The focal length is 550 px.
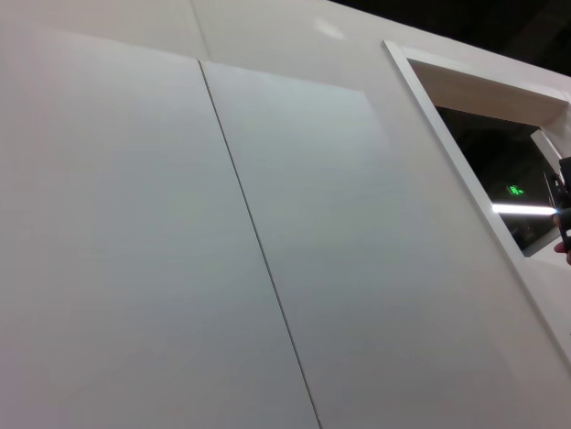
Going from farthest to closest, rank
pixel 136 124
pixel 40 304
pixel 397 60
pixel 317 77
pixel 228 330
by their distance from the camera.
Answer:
1. pixel 397 60
2. pixel 317 77
3. pixel 136 124
4. pixel 228 330
5. pixel 40 304

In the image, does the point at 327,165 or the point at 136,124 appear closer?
the point at 136,124

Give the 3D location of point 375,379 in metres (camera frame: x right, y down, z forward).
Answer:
(0.129, 0.235, 0.794)

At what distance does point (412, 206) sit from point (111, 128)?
0.600m

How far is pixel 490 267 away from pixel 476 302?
0.130m

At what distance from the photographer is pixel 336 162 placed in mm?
1066

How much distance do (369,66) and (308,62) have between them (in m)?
0.222

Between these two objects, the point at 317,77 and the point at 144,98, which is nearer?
the point at 144,98

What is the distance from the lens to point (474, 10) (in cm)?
428.7

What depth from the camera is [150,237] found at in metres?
0.733

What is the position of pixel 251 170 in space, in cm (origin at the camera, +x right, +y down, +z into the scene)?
(-5.7, -7.2, 91.9)

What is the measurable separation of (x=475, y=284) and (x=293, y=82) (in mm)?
548

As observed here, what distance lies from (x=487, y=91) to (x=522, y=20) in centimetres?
311.7

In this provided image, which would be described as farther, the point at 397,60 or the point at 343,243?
the point at 397,60

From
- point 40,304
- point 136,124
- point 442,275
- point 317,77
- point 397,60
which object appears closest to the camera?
point 40,304

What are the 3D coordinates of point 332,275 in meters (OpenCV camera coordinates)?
(0.074, 0.096, 0.872)

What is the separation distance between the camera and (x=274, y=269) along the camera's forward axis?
813 mm

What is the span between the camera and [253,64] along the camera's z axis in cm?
112.6

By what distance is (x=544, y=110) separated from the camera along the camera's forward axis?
2.169 m

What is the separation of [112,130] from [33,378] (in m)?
0.379

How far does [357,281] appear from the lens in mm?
893

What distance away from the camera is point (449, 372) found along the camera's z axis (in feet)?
2.895

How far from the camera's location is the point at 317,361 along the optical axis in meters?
0.758
